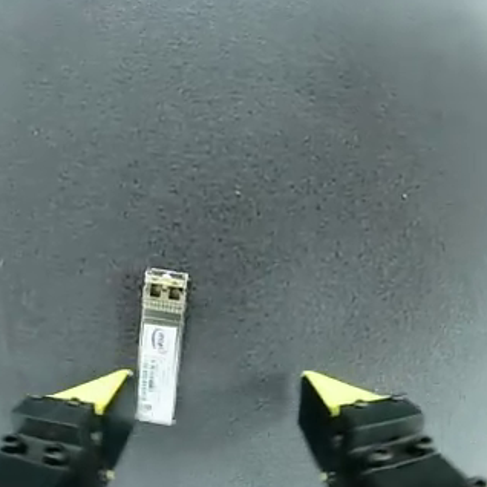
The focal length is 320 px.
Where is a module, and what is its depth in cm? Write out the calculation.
Position in the image: (158, 348)
Edges: (137, 344), (182, 349)
Size in the image = sqrt((182 - 137)**2 + (349 - 344)**2) = 45 px
Actual size ~ 1.5 cm
Distance = focal length * actual size / size in the image = 320 * 1.5 / 45 = 10.7 cm
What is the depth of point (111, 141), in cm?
11.0
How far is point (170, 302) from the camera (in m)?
0.102
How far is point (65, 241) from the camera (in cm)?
11.1
